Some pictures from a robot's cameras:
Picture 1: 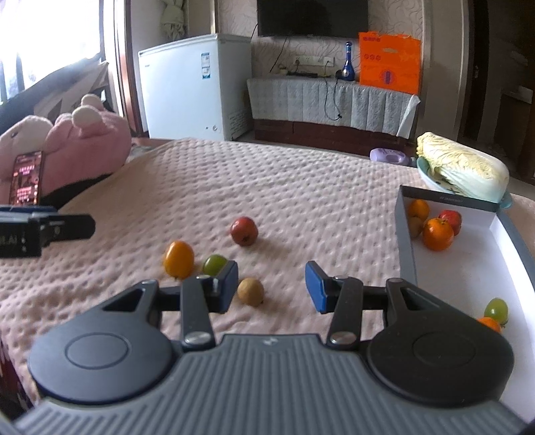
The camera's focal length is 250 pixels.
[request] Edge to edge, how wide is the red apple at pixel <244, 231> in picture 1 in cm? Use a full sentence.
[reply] The true width of the red apple at pixel <244, 231> in picture 1 is 3 cm.
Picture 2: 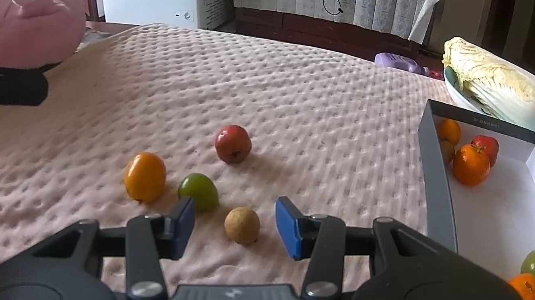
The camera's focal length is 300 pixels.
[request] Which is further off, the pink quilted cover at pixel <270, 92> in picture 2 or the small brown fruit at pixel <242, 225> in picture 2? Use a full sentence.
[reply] Comparing how far the pink quilted cover at pixel <270, 92> in picture 2 and the small brown fruit at pixel <242, 225> in picture 2 are from the camera, the farther is the pink quilted cover.
